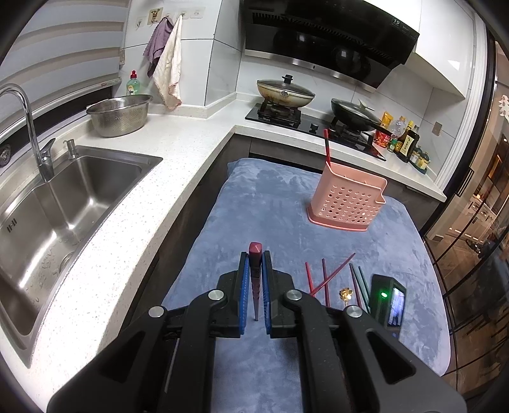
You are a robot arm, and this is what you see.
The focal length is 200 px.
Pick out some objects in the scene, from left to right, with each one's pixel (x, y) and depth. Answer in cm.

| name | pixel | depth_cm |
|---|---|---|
| metal basin | [115, 117] | 47.5 |
| green dish soap bottle | [133, 85] | 61.8 |
| white towel | [166, 75] | 58.8 |
| gas stove | [266, 112] | 93.1 |
| frying pan with lid | [285, 93] | 80.6 |
| pink utensil holder | [345, 197] | 41.0 |
| black wok | [359, 118] | 82.8 |

